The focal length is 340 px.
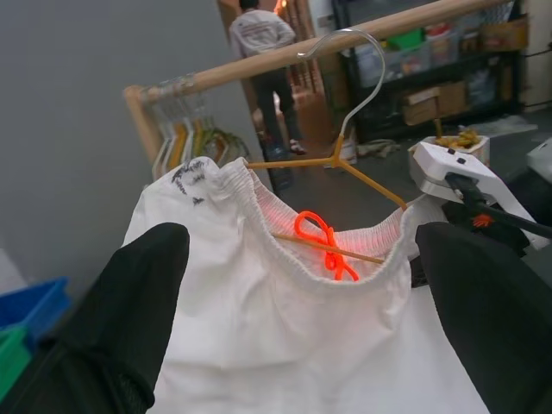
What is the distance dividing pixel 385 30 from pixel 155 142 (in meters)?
0.370

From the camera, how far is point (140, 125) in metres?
0.532

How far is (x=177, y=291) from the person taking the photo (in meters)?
0.094

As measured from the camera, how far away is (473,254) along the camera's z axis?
0.076 m

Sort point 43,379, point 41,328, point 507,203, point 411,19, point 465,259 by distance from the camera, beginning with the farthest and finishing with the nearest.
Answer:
1. point 41,328
2. point 411,19
3. point 507,203
4. point 465,259
5. point 43,379

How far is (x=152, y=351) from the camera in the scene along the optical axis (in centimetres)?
7.4

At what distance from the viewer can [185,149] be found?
1.695 feet

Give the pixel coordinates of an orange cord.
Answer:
(322, 242)

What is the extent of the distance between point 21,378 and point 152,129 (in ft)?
1.753

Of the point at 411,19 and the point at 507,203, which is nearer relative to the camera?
the point at 507,203

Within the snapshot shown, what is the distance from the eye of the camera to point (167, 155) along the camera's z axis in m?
0.524

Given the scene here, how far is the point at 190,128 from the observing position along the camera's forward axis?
0.538 metres

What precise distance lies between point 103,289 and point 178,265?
0.093 feet

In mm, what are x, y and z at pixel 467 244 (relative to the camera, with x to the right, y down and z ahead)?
(44, 8, 78)

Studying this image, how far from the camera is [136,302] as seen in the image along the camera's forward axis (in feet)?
0.223

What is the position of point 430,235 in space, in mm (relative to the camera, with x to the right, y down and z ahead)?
(44, 8, 96)

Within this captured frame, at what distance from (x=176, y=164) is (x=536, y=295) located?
1.624 ft

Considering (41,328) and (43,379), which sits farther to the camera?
(41,328)
